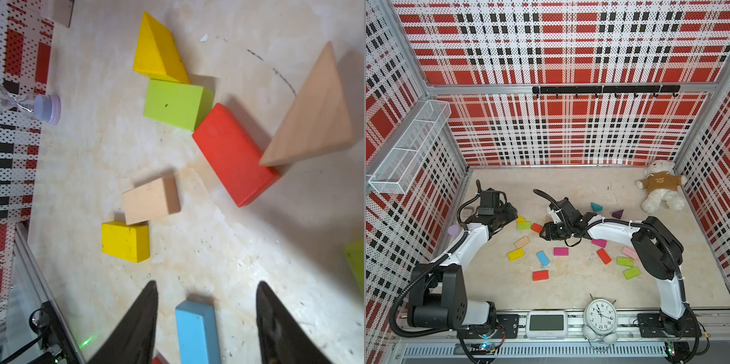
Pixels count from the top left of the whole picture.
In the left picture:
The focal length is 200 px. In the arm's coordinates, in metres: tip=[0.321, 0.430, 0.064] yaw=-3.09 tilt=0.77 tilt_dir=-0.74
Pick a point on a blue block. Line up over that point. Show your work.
Blue block: pixel (197, 330)
Going straight down, the gripper lands at: (248, 263)
Offset right in the picture ≈ -0.036 m
Offset up in the picture ≈ -0.049 m
Picture right, in the arm's axes = (cos(yaw), sin(yaw)) = (cos(-3.09), sin(-3.09)) = (-0.999, -0.052)
Picture up, in the arm's axes = (-sin(yaw), cos(yaw)) = (0.052, -0.999)
Move = offset right × picture right + offset up × picture up = -0.036 × (-0.999, -0.052) + (-0.049) × (0.052, -0.999) = (0.033, 0.051) m
Goal = tip + move = (0.321, 0.430) + (0.033, 0.051) = (0.354, 0.481) m
Distance to move = √(0.033² + 0.051²) = 0.061 m
Already lined up (within 0.02 m)? 0.061 ≥ 0.02, so no
